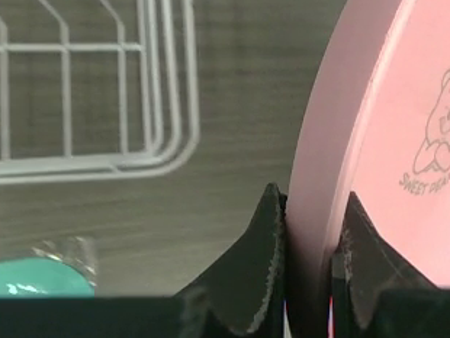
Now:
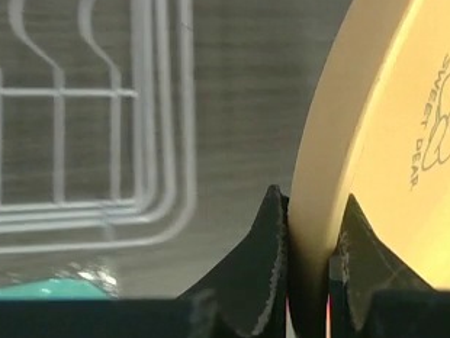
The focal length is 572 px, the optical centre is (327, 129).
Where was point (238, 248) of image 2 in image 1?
on the gripper
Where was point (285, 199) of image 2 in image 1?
on the gripper
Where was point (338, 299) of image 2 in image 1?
on the gripper
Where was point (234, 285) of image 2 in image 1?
on the gripper
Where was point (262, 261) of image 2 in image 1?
on the gripper
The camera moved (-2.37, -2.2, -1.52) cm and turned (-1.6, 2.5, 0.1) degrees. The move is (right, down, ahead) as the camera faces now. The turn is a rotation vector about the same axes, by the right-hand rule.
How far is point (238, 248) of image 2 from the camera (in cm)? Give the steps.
Same point in image 1: it moves with the camera, so can't triangulate
Estimated depth ~ 9.8 cm
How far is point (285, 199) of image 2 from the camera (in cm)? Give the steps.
Same point in image 1: it moves with the camera, so can't triangulate
Estimated depth ~ 13.1 cm
